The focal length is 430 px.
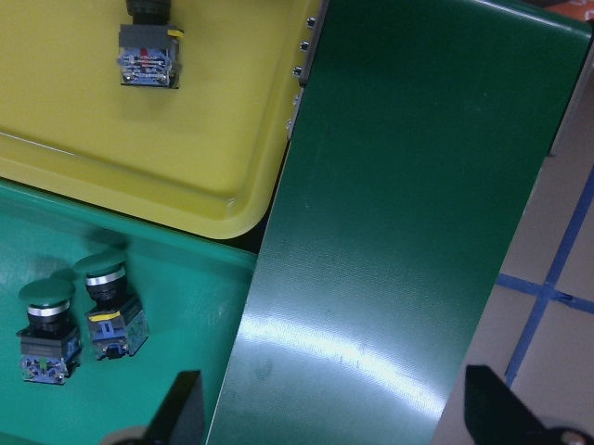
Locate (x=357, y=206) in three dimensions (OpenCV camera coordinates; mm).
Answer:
(36, -10, 266)

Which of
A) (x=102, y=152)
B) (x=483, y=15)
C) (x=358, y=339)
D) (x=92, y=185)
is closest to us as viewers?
(x=483, y=15)

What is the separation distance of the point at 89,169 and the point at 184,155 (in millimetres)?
69

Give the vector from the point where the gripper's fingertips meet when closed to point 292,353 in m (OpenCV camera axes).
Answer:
(-0.016, 0.029, 0.126)

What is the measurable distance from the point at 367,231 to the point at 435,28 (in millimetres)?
123

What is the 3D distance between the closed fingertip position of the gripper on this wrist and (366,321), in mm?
124

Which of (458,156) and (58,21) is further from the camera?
(58,21)

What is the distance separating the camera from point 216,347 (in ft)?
1.180

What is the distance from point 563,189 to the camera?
0.332 m

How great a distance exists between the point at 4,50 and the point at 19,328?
0.725 feet

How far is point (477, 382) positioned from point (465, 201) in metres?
0.150

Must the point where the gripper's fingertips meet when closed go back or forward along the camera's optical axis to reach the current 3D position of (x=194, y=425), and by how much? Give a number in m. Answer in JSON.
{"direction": "back", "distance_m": 0.026}

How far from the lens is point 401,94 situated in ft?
0.825

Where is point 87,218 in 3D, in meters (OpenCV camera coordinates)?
(-0.154, -0.003, 0.315)

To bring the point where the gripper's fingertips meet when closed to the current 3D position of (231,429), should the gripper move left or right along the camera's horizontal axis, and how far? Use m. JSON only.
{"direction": "left", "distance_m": 0.058}

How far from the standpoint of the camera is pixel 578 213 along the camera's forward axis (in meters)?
0.336

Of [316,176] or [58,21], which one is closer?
[316,176]

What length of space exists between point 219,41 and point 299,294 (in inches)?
7.49

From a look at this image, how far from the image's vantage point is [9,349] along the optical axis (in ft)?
1.190

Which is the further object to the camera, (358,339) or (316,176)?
(358,339)

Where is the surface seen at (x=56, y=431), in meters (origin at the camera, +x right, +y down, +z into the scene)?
(-0.214, 0.184, 0.377)

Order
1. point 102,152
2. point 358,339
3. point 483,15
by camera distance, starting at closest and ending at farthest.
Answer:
point 483,15
point 358,339
point 102,152

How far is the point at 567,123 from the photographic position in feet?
0.824

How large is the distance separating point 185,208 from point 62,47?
149mm

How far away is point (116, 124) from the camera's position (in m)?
0.325

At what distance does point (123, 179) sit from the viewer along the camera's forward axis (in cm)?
31.9

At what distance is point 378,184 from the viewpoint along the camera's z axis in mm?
262
